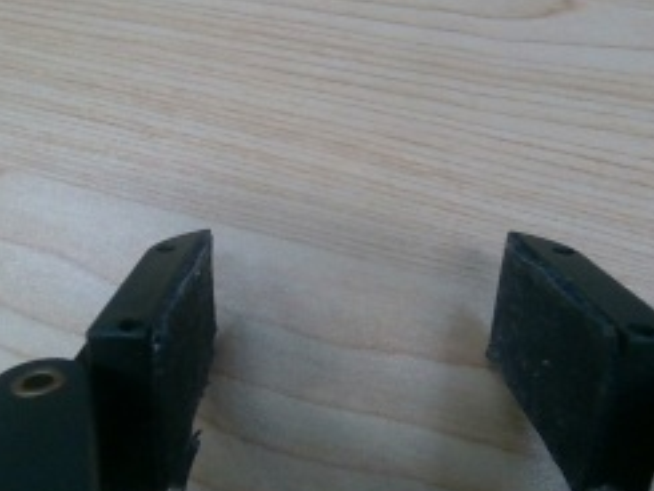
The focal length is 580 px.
**Which object, pixel (460,388) or pixel (132,385), has more distance to the camera? Reply in plain English.**
pixel (460,388)

**Estimate how far pixel (254,316) lies from pixel (460,452) in the physical scene. Reply in plain English.**
Best guess: 0.044 metres.

**Looking at this photo, what's the depth of pixel (476,409)? Reply in plain English.**
It's 0.103 metres away.

**Distance from camera to pixel (377,270): does it exceed 0.2 metres?**
No

**Find the depth of pixel (254,316). Reply in plain English.**
Close to 0.110 metres.

**Between pixel (476,409) and pixel (377,270), how far is it? Reply in plain English.**
approx 0.032 metres

**So is pixel (460,452) further from the camera than 0.2 metres, would you say?**
No

**Could you estimate how far pixel (212,380) is from the camera? Reply in plain English.**
0.104 metres from the camera.

